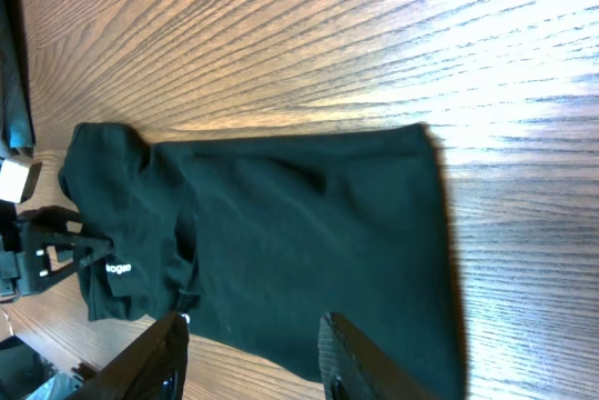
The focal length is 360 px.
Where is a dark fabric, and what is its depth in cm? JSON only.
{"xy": [288, 227], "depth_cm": 25.7}
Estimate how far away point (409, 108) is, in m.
0.198
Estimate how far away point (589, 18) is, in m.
0.147
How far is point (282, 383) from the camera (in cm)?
31.5
